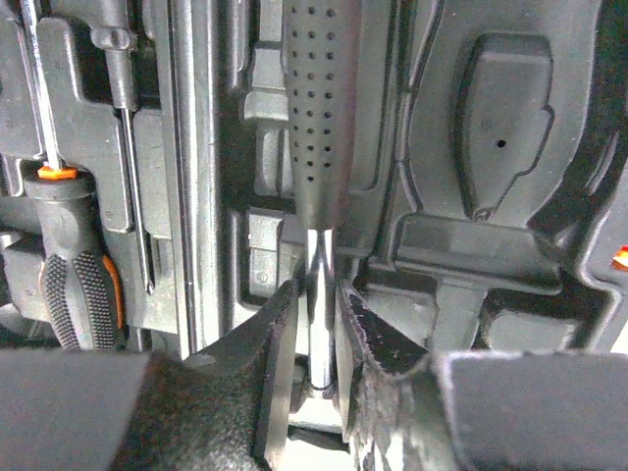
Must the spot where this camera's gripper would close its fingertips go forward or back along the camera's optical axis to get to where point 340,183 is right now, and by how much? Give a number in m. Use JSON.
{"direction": "back", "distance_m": 0.031}

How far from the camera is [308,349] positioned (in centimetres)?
14.6

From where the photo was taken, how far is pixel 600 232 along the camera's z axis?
0.11 meters

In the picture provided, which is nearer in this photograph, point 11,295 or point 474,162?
point 474,162

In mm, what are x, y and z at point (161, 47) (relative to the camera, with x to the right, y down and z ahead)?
(-51, -63, 125)

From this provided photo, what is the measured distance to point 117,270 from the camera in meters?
0.18

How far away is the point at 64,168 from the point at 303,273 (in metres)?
0.11

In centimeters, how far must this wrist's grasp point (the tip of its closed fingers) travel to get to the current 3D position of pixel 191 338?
6.3

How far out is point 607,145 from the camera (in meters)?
0.11

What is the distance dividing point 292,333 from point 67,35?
13.0cm

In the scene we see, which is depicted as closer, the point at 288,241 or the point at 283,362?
the point at 283,362

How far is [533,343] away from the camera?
0.14 meters

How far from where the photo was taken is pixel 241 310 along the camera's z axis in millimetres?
161

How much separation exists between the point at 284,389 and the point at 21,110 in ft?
0.49

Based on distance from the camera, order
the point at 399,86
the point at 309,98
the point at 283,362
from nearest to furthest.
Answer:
the point at 283,362 → the point at 309,98 → the point at 399,86

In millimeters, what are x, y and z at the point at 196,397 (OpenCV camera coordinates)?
(-12, 16, 39)

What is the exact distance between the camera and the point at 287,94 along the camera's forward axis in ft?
0.35

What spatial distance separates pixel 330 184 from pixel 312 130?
17mm

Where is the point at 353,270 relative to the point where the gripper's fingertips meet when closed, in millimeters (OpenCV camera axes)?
(15, -7, 1)

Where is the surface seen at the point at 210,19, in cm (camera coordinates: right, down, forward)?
(-3.3, -6.8, 11.7)

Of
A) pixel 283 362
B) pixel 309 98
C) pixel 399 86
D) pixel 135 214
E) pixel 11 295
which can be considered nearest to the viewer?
pixel 283 362

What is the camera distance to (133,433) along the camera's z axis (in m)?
0.03

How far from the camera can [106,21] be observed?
0.13 m

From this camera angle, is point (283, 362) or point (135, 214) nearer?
point (283, 362)

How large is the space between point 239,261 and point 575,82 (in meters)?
0.13

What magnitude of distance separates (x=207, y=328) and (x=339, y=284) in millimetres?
64

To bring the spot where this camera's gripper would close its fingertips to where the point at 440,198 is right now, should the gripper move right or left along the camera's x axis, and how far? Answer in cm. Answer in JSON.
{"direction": "right", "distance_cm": 4.6}
